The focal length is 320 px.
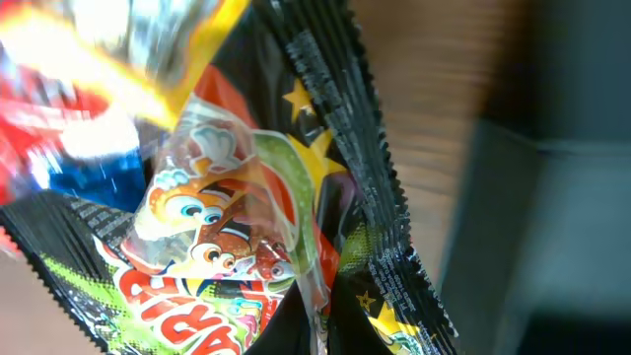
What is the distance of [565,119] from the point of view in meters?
0.19

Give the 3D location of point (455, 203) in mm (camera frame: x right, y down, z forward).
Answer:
(92, 17, 214)

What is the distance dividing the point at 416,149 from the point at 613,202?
0.434ft

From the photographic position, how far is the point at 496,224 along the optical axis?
0.21 metres

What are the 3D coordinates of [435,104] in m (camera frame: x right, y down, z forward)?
(0.070, -0.045, 0.193)

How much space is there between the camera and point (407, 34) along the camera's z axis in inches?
7.11

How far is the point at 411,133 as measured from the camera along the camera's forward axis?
200 mm

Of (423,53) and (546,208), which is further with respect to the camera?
(546,208)

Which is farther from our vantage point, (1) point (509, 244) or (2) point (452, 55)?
(1) point (509, 244)

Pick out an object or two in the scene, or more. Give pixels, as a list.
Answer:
- packet (213, 232)

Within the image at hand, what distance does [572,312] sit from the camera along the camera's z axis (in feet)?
0.73

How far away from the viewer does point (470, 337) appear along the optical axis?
222mm

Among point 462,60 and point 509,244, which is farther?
point 509,244

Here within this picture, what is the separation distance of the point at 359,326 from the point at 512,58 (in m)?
0.18

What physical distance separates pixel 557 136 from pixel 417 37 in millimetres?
104

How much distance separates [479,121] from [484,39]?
4.6 centimetres

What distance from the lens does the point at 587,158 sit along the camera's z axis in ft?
0.64

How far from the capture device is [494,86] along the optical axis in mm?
186
